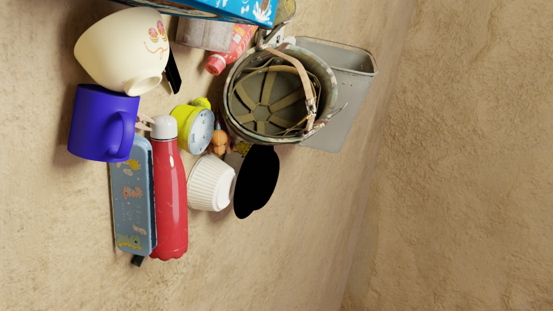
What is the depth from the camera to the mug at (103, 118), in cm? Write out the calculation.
Edge pixels: (107, 89), (96, 161)
Physical size parallel to the image plane ~ 9.2 cm
Size in the image = sqrt((107 - 96)**2 + (161 - 89)**2) = 73 px
Focal length ~ 520 px
Distance = focal length * physical size / size in the image = 520 * 9.2 / 73 = 65.5 cm
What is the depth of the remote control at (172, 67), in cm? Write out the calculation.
Edge pixels: (170, 47), (175, 94)
Physical size parallel to the image plane ~ 7.3 cm
Size in the image = sqrt((175 - 170)**2 + (94 - 47)**2) = 47 px
Distance = focal length * physical size / size in the image = 520 * 7.3 / 47 = 80.8 cm
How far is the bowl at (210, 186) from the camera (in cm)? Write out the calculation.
Edge pixels: (210, 154), (210, 211)
Physical size parallel to the image plane ~ 11.3 cm
Size in the image = 211 - 154 = 57 px
Distance = focal length * physical size / size in the image = 520 * 11.3 / 57 = 103.1 cm
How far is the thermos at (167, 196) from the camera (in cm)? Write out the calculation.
Edge pixels: (168, 115), (168, 260)
Physical size parallel to the image plane ~ 23.8 cm
Size in the image = 260 - 115 = 145 px
Distance = focal length * physical size / size in the image = 520 * 23.8 / 145 = 85.4 cm
